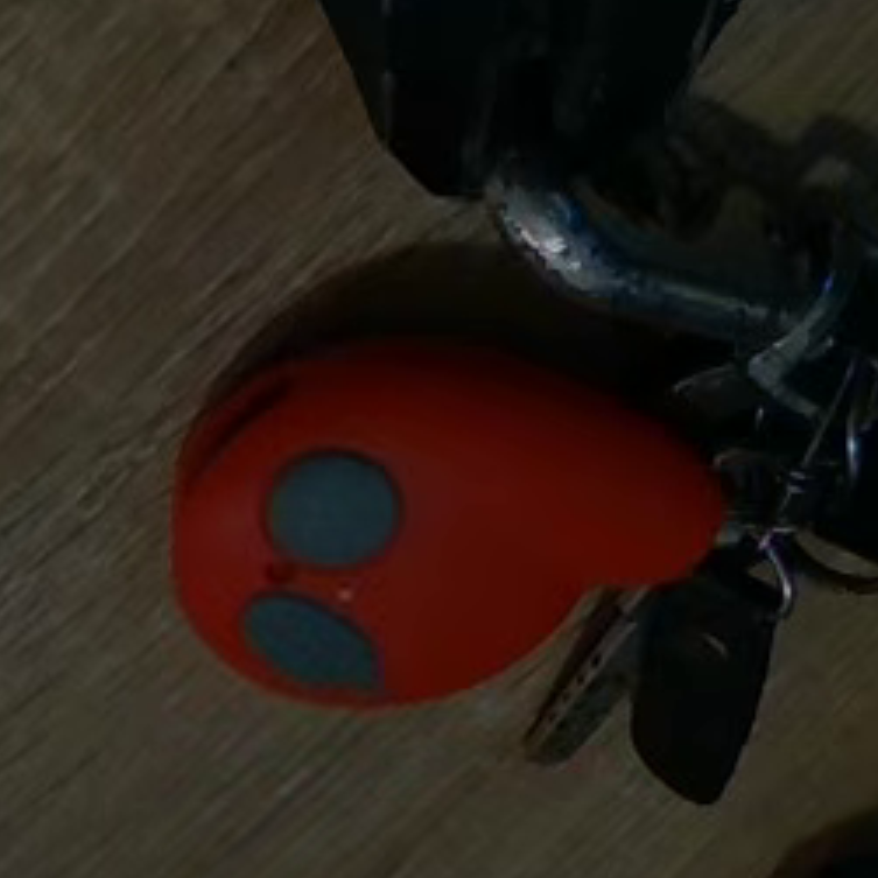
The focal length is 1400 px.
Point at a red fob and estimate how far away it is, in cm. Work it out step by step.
Location: (397, 508)
Opposite edges: (190, 617), (616, 404)
Apparent size = √((616 − 190)² + (617 − 404)²) = 476 px
Physical size ≈ 4.3 cm
Distance = focal length × physical size / apparent size = 1400 × 4.3 / 476 = 12.6 cm
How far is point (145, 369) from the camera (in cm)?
12.6
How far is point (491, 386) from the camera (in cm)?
12.2
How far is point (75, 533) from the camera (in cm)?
13.3
